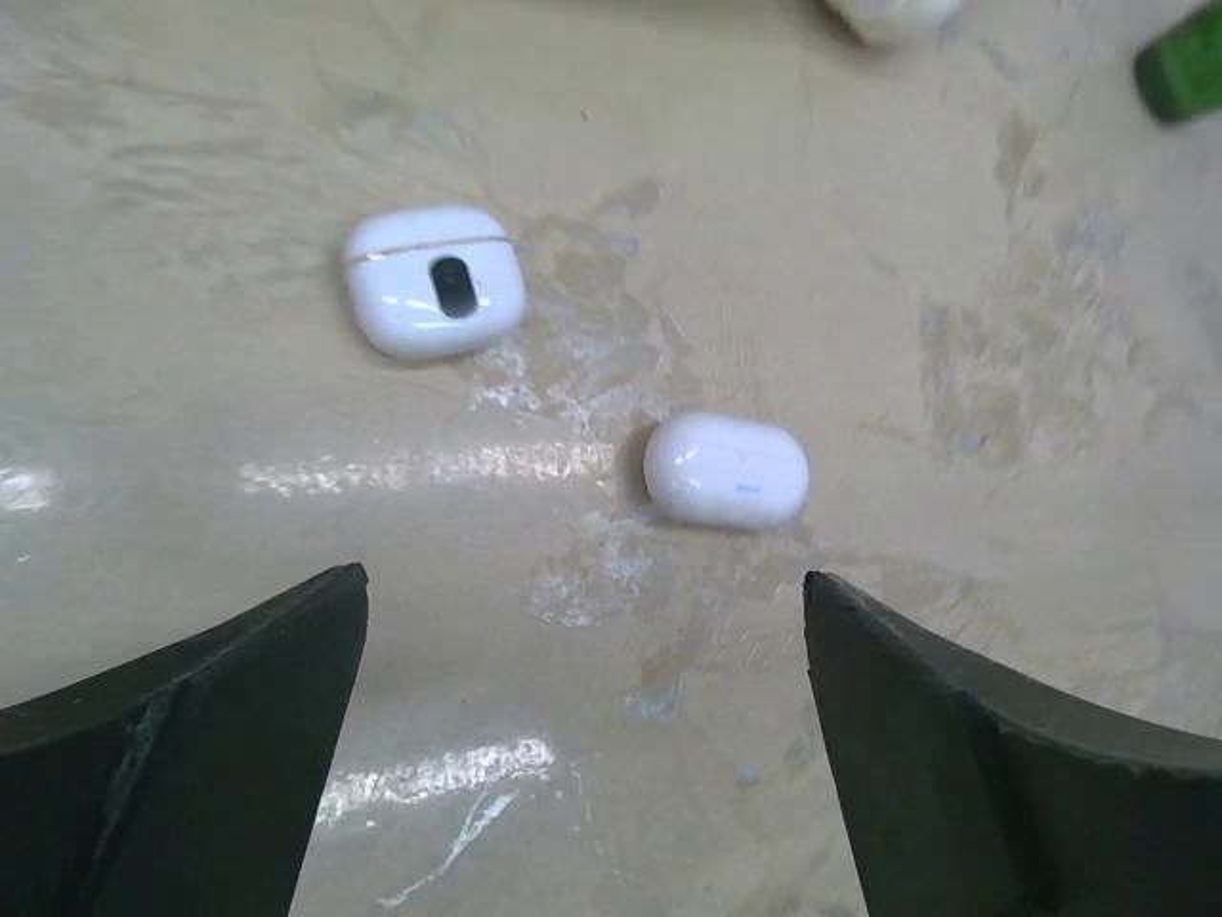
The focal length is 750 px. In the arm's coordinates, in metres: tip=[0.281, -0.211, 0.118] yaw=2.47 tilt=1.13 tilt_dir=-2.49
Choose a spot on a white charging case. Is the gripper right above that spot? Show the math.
White charging case: at (434, 276)
Going straight down, the gripper lands at: (446, 604)
Offset right in the picture ≈ -0.018 m
Offset up in the picture ≈ 0.095 m
Picture right, in the arm's axes = (cos(yaw), sin(yaw)) = (cos(2.47), sin(2.47)) = (-0.783, 0.622)
Picture up, in the arm's axes = (-sin(yaw), cos(yaw)) = (-0.622, -0.783)
Move = offset right · picture right + offset up · picture up = -0.018 · (-0.783, 0.622) + 0.095 · (-0.622, -0.783) = (-0.045, -0.086) m
New position = tip + move = (0.281, -0.211) + (-0.045, -0.086) = (0.236, -0.297) m
Length of the move = √((-0.045)² + (-0.086)²) = 0.097 m
Lined up (within 0.02 m)? 0.097 ≥ 0.02, so no
